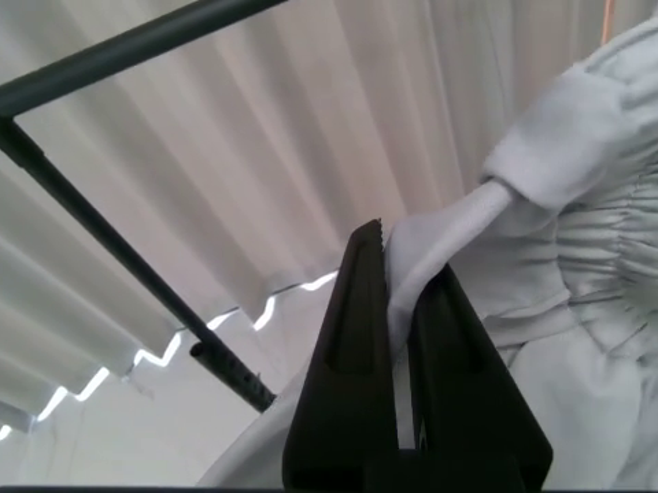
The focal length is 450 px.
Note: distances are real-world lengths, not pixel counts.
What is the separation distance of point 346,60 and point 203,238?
26.34 inches

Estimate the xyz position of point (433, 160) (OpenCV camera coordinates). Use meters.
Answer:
(0.321, -0.262, 1.352)

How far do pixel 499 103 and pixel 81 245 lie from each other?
4.233 feet

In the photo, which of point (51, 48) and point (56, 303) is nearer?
point (51, 48)

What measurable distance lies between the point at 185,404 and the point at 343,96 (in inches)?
43.37

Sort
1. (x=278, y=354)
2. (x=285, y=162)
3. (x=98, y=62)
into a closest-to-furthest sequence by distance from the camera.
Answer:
(x=98, y=62) → (x=285, y=162) → (x=278, y=354)

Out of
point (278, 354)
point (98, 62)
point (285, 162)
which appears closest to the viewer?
point (98, 62)

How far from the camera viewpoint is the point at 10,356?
147.9 cm

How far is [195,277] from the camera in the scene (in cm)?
152.6

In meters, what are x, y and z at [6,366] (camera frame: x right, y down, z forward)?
(-1.063, 0.396, 1.509)

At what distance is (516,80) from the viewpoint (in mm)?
1219

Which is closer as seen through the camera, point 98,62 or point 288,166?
point 98,62

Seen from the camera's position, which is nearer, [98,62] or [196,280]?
[98,62]

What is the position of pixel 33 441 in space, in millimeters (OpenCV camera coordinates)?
(-1033, 685, 1597)

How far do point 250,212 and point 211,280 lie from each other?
12.29 inches

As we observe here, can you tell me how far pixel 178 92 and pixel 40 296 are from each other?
0.778m

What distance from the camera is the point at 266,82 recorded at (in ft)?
3.618

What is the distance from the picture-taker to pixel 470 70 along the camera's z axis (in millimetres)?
1176

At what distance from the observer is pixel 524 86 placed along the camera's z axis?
1.250m

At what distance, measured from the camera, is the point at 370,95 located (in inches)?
46.46

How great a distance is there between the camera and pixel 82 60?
1.198 ft

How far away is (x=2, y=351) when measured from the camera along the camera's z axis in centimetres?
145.4

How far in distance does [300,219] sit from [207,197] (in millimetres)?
293
